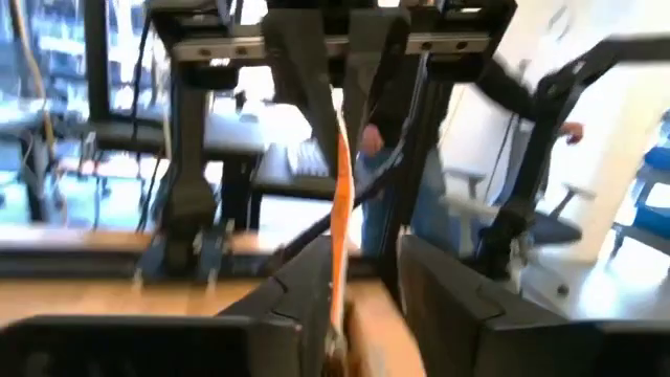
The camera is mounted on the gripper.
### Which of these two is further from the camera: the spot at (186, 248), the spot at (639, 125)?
the spot at (639, 125)

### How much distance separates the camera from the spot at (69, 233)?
about 0.62 meters

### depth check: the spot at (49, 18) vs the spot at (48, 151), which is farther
the spot at (49, 18)

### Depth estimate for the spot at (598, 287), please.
about 2.61 meters

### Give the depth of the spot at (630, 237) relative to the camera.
about 2.80 meters

